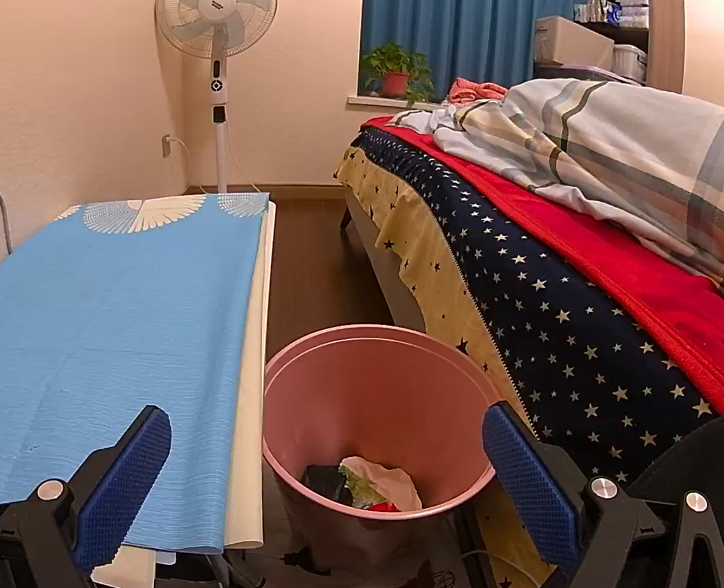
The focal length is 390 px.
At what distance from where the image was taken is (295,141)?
162.6 centimetres

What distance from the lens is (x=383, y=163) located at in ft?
2.774

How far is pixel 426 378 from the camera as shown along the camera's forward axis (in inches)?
17.82

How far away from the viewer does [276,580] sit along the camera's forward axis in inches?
15.02

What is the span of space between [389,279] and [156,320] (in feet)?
1.658

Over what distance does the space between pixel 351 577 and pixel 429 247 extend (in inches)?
18.60

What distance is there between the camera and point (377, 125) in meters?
1.039

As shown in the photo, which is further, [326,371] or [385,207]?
[385,207]

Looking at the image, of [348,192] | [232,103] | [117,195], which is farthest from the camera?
[232,103]

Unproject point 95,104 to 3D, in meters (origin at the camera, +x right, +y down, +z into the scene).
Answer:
(-0.641, -0.478, 0.697)

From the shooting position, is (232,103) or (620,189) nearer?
(620,189)

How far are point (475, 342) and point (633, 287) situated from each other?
0.202 m

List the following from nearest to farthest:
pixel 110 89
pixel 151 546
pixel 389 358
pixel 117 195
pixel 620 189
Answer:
pixel 151 546 → pixel 620 189 → pixel 389 358 → pixel 110 89 → pixel 117 195

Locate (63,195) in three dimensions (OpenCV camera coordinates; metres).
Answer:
(-0.626, -0.218, 0.622)

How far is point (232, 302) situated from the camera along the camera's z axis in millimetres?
395

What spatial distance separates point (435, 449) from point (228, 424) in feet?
0.986

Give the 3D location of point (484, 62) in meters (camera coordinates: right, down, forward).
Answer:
(0.805, -1.455, 2.039)

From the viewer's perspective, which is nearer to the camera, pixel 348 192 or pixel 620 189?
pixel 620 189

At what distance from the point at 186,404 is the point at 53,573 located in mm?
263

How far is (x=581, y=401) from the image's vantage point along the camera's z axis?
0.836 feet

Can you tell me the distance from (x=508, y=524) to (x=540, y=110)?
0.556m

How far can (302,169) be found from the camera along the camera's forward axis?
1.705m

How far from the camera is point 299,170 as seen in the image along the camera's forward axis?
1.705 m
